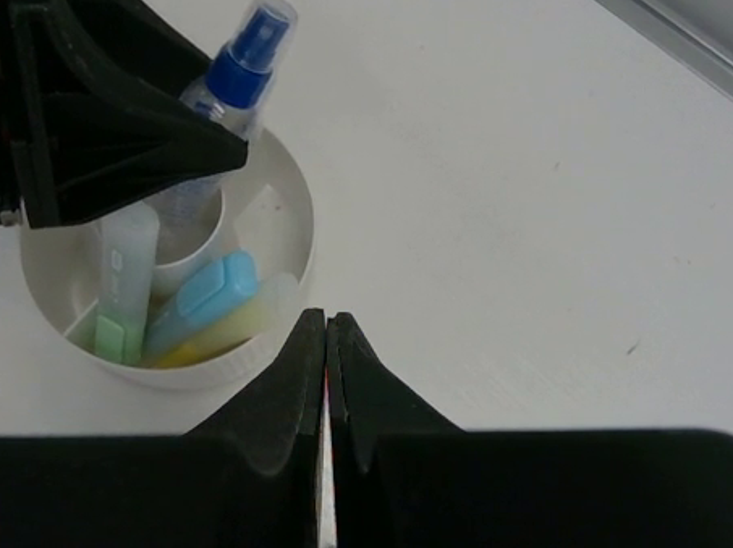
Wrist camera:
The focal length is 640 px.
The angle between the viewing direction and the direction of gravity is 19 deg.
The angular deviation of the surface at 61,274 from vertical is 10 deg.
